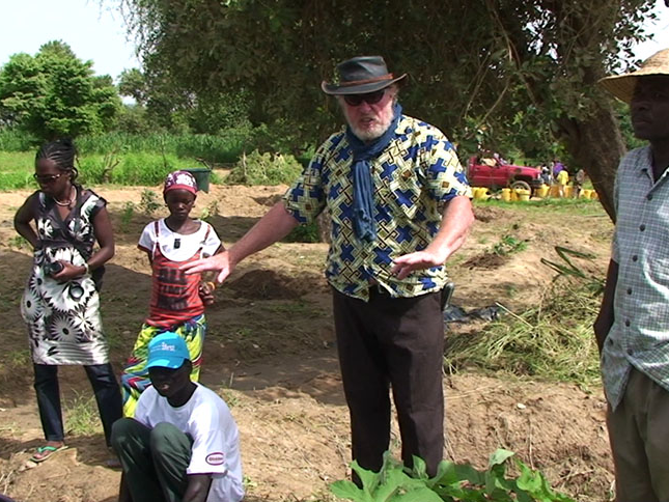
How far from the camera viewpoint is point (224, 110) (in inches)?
1335

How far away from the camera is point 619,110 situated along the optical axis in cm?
639

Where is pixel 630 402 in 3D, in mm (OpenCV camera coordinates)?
(934, 480, 2527)

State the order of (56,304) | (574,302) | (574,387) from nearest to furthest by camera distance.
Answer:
(56,304) < (574,387) < (574,302)

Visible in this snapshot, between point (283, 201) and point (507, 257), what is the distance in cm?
773

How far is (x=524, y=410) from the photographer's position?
4845 millimetres

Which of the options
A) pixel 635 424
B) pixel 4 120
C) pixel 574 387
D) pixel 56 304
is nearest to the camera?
pixel 635 424

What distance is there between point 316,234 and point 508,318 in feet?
23.4

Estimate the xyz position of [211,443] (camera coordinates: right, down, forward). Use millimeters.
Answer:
(-485, 756, 3144)

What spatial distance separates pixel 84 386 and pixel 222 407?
10.1 ft

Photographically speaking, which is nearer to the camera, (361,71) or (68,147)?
(361,71)

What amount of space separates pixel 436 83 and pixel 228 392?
2677 mm

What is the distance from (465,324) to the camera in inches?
269

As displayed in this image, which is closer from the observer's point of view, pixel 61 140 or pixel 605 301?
pixel 605 301

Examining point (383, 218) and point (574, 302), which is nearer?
point (383, 218)

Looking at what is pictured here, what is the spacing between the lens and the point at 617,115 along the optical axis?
6.25 meters

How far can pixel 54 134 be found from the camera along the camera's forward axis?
31.9m

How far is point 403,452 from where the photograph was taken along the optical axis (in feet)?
10.6

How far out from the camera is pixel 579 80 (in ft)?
17.5

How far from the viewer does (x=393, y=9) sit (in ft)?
19.2

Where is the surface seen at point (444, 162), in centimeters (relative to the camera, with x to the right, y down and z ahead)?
(40, -32, 289)

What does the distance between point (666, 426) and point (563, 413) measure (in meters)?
2.47

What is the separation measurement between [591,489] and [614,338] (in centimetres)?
211
